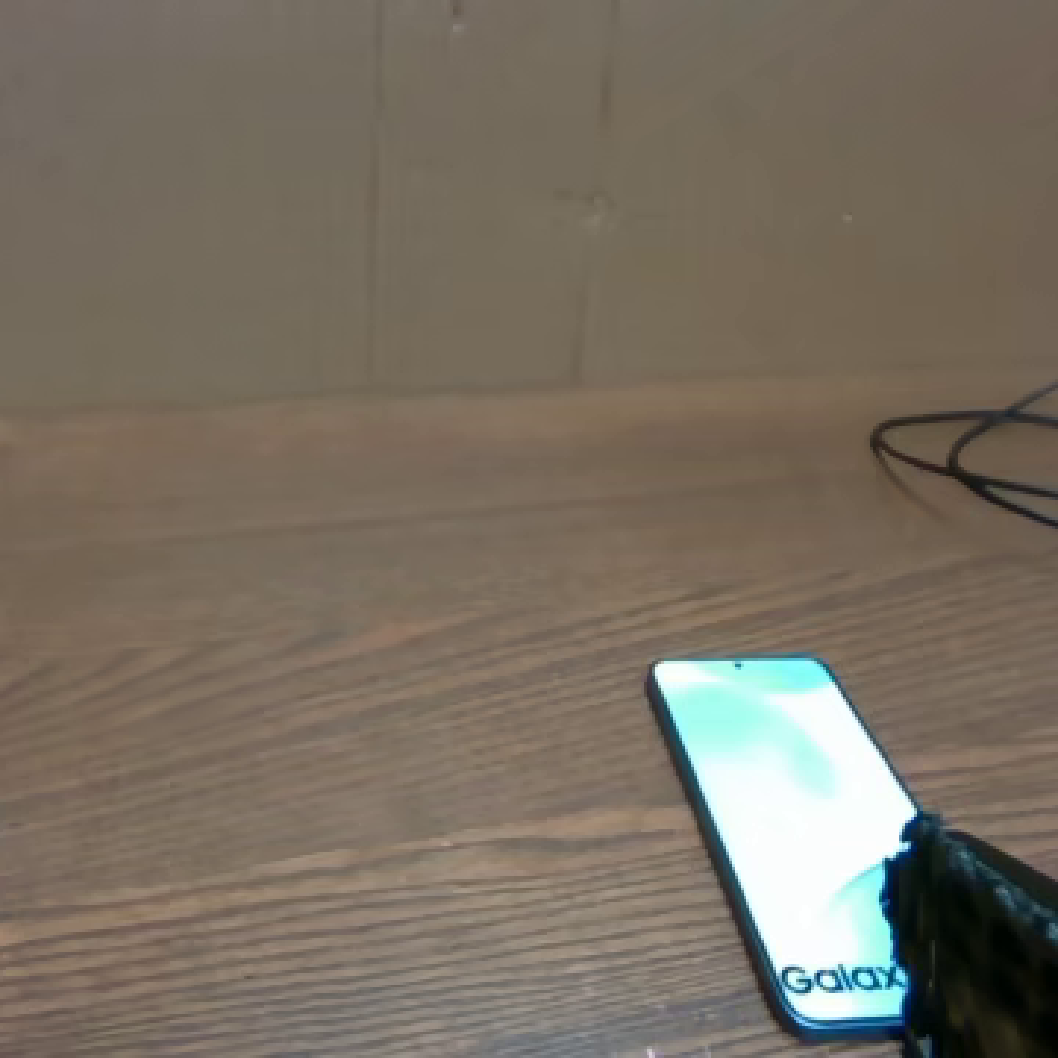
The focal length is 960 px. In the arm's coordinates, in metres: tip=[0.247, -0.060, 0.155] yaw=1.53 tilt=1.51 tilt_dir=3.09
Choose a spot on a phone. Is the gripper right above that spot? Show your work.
Phone: pixel (800, 803)
Spot straight below the gripper: below the picture
Gap right in the picture ≈ 0.130 m
Gap up in the picture ≈ 0.168 m
Picture right, in the arm's axes = (cos(yaw), sin(yaw)) = (cos(1.53), sin(1.53)) = (0.041, 0.999)
Picture up, in the arm's axes = (-sin(yaw), cos(yaw)) = (-0.999, 0.041)
Move = gap right × picture right + gap up × picture up = 0.130 × (0.041, 0.999) + 0.168 × (-0.999, 0.041) = (-0.163, 0.137) m
Target = tip + move = (0.247, -0.060) + (-0.163, 0.137) = (0.084, 0.077) m
Length of the move = √((-0.163)² + 0.137²) = 0.213 m
Lined up (within 0.02 m)? 0.213 ≥ 0.02, so no
